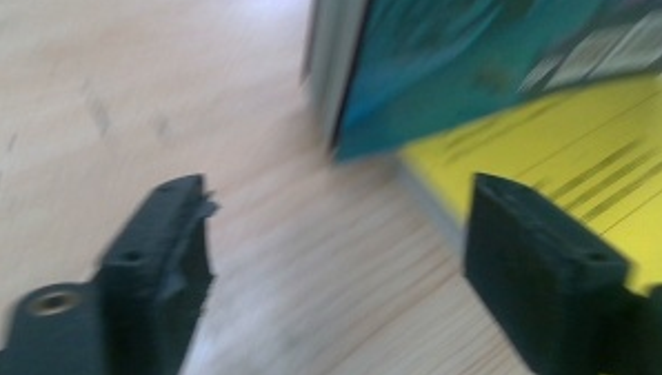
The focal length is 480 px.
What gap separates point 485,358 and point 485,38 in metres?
0.108

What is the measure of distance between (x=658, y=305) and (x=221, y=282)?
5.09 inches

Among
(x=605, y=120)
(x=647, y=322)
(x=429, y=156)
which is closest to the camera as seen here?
(x=647, y=322)

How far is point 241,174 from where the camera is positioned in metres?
0.191

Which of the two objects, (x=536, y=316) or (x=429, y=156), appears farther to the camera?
(x=429, y=156)

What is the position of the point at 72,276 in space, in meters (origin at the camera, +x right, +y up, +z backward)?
(-0.089, -0.031, -0.159)

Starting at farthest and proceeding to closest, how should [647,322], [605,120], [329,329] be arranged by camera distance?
1. [605,120]
2. [329,329]
3. [647,322]

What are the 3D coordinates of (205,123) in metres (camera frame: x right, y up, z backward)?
(-0.054, 0.027, -0.201)

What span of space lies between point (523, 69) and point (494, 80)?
13 millimetres

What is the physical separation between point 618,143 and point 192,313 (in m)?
0.191

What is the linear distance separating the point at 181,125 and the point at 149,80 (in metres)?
0.030

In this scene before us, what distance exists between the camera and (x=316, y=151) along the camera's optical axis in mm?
202

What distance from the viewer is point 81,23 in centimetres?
22.0

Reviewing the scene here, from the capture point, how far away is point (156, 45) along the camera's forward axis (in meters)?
0.220

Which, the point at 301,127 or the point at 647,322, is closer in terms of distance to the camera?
the point at 647,322

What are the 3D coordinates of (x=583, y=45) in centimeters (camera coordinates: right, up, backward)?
(9.6, 5.5, -19.3)

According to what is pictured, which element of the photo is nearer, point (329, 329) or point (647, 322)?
point (647, 322)

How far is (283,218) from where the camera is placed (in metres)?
0.184

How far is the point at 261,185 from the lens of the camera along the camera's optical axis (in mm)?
190

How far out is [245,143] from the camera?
0.653ft

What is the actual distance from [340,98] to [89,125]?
10.6 cm

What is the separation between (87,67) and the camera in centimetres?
20.7

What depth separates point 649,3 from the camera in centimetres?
18.8
